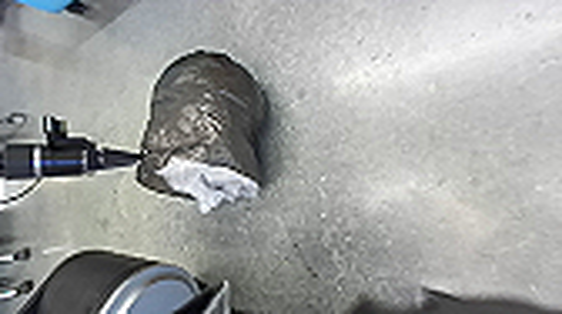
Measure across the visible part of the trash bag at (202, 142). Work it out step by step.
True size ≈ 31.7 cm
Endpoints: (195, 197), (215, 55)
Size in the image = √((215 − 195)² + (197 − 55)²) = 143 px
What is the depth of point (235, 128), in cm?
59.0
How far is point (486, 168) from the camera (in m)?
0.483
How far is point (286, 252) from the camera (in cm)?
68.0
